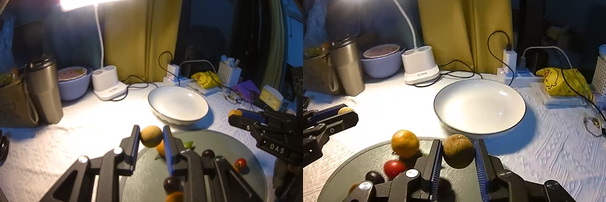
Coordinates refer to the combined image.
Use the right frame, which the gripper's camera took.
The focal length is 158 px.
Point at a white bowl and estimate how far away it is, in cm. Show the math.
Location: (480, 106)
Edges: (434, 107), (526, 107)
Span in pixels = 526 - 434 = 92 px
Actual span ≈ 17.6 cm
Depth = focal length × actual span / span in pixels = 158 × 17.6 / 92 = 30.2 cm
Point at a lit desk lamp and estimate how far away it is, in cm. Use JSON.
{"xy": [422, 67], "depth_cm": 44.6}
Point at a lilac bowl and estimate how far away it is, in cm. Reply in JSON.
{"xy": [382, 62], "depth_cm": 39.8}
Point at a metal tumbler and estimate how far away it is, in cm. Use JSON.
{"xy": [347, 68], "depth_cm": 32.6}
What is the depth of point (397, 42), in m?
0.50
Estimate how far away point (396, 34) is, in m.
0.49
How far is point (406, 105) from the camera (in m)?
0.35
